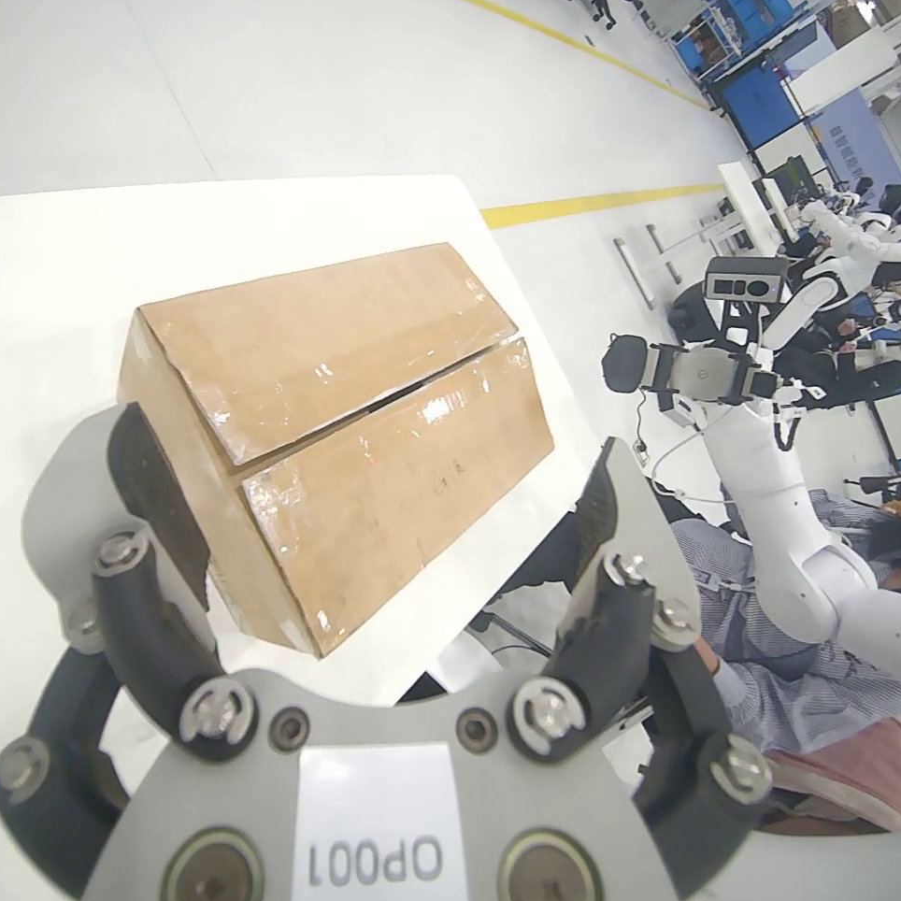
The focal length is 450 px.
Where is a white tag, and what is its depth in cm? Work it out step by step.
Location: (376, 814)
Edges: (295, 830), (460, 830)
Apparent span = 460 - 295 = 165 px
Actual span ≈ 1.9 cm
Depth = focal length · actual span / apparent span = 450 · 1.9 / 165 = 5.2 cm
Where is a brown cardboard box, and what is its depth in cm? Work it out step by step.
Location: (338, 420)
Edges: (274, 277), (423, 567)
Apparent span = √((423 - 274)² + (567 - 277)²) = 326 px
Actual span ≈ 23.2 cm
Depth = focal length · actual span / apparent span = 450 · 23.2 / 326 = 32.0 cm
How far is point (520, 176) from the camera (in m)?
2.36
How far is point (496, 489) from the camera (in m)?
0.39
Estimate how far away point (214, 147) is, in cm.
126.9
